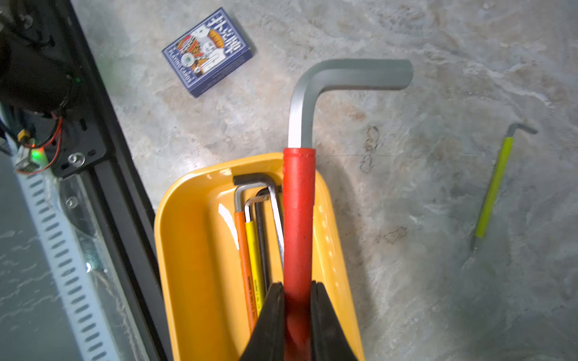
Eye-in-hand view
Q: Can u tell how long the box seen at [211, 49] is
A: 0.087 m
